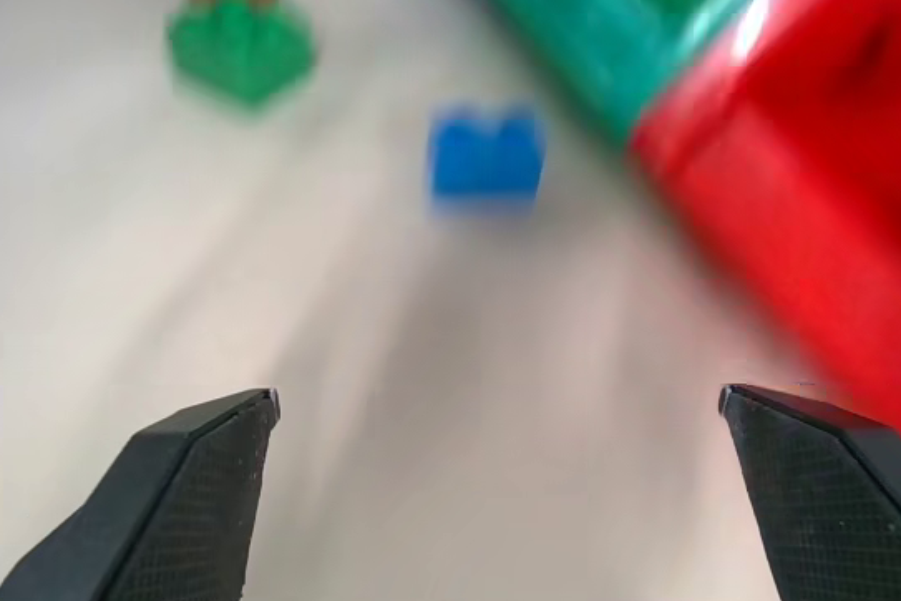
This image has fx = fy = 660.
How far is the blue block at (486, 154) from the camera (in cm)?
19.9
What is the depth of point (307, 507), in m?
0.15
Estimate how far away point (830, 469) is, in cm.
7.5
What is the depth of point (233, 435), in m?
0.09
